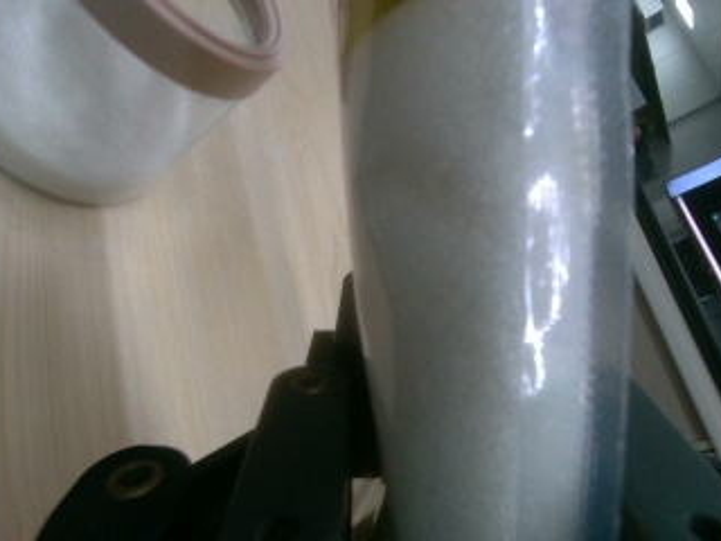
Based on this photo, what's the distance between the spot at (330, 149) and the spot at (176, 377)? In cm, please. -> 21.6 centimetres
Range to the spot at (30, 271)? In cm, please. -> 16.9 centimetres
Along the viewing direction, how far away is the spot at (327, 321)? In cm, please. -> 27.7 centimetres
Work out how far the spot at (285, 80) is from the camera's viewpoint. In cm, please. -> 35.2 centimetres
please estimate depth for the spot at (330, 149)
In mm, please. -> 359 millimetres
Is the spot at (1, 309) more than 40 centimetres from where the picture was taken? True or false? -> false
